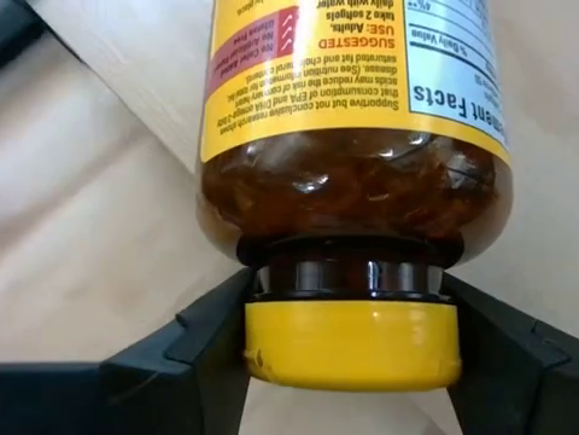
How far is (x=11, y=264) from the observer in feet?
0.779

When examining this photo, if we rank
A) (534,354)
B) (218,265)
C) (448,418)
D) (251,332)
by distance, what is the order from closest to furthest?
(534,354) → (251,332) → (448,418) → (218,265)

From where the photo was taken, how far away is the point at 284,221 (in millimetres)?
76

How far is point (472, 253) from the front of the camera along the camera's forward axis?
0.085 meters

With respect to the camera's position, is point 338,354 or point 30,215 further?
point 30,215

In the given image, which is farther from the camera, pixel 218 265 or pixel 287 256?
pixel 218 265

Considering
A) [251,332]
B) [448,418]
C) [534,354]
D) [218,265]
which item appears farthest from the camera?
[218,265]

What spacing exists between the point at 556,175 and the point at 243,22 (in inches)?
5.91

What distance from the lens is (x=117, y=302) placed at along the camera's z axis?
225 millimetres

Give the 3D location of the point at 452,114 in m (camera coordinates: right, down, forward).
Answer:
(0.033, -0.021, 0.077)

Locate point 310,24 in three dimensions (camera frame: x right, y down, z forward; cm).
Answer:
(0.4, -3.9, 7.9)

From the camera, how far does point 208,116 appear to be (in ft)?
0.305

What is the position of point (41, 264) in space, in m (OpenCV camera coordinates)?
(-0.144, 0.027, 0.235)

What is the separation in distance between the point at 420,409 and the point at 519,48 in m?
0.181

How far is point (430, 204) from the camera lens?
0.072 m

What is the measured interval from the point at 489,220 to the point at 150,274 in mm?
192

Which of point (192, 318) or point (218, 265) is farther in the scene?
point (218, 265)

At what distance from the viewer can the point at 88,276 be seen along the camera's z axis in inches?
9.06

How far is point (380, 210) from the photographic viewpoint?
0.072 m

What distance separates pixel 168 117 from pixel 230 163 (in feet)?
0.423

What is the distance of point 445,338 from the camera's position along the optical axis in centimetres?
7.3

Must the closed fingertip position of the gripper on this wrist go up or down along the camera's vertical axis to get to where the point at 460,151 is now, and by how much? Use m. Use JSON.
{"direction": "up", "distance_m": 0.033}

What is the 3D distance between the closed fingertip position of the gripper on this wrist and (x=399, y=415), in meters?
0.125

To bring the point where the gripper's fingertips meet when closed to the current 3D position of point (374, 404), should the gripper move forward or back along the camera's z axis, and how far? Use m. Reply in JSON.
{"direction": "forward", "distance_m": 0.089}

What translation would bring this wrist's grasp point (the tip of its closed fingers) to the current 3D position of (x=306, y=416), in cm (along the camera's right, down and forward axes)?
(-0.8, 8.3, 9.3)
